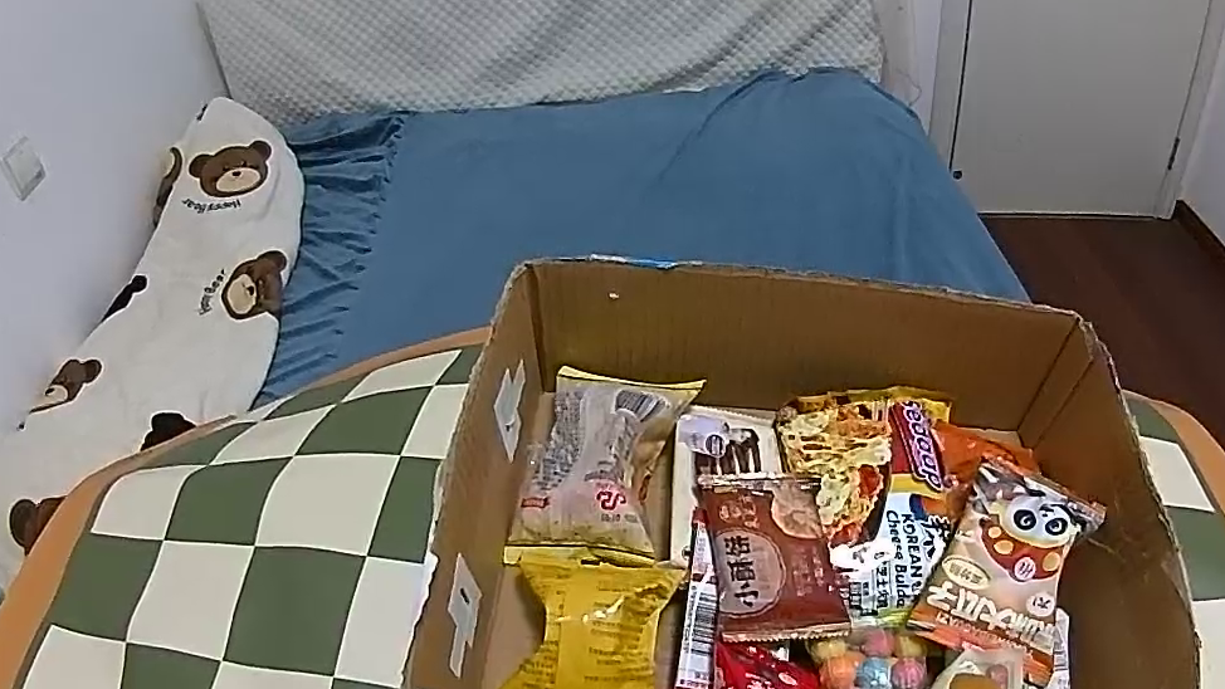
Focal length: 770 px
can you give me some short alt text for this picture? an open cardboard box of assorted packaged snacks in front of a bed with blue bedding.
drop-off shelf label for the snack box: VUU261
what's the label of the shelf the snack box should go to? VUU261
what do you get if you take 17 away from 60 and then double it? you get 86, since 60 minus 17 is 43 and twice that is 86.
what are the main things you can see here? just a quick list cardboard box, snack packets, bed, blankets, door
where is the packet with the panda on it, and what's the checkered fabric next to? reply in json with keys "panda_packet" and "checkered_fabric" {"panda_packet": "in the cardboard box", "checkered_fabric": "next to the cardboard box"}
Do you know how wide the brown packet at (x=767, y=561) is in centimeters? Somewhere near 6.3 centimetres.
